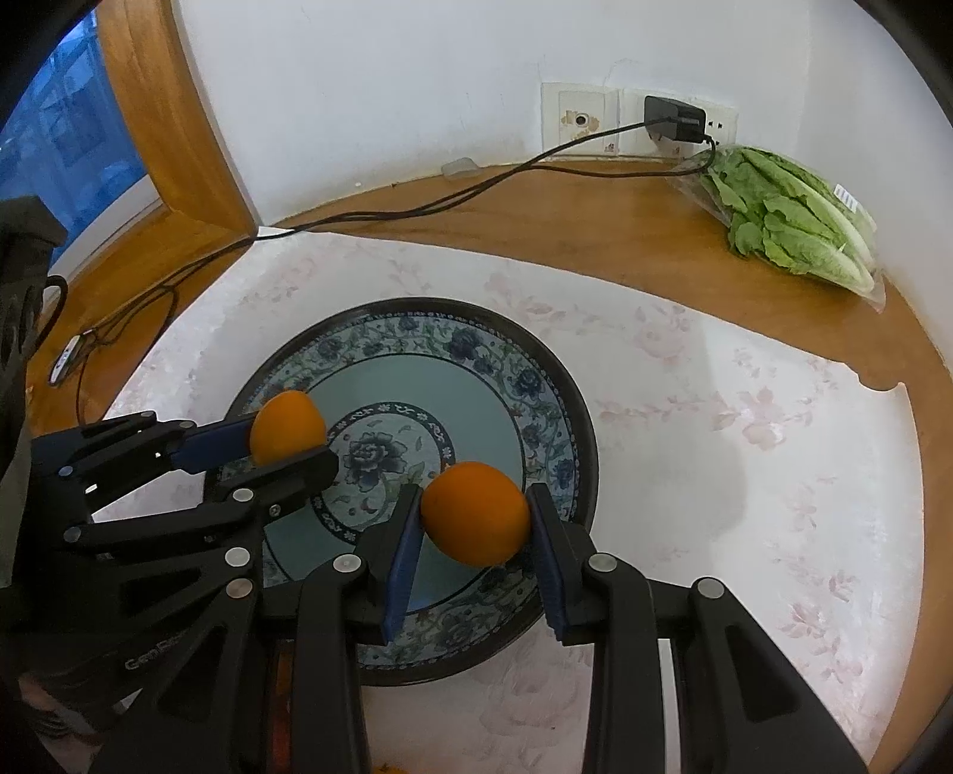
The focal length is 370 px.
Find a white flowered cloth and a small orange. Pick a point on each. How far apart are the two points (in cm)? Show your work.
White flowered cloth: pixel (749, 461), depth ~ 13.5 cm
Small orange: pixel (475, 514), depth ~ 9.8 cm
Gap in the image plane ~ 12.7 cm
Depth gap = 13.5 - 9.8 = 3.7 cm
Total distance = sqrt(gap in the image plane**2 + depth gap**2) = sqrt(12.7**2 + 3.7**2) = 13.2 cm
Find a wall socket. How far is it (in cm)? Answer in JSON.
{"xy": [573, 108], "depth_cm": 28.4}
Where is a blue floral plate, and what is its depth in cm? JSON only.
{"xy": [418, 385], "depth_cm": 17.3}
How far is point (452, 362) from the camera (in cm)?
17.6
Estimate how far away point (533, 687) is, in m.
0.10
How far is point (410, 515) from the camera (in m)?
0.10
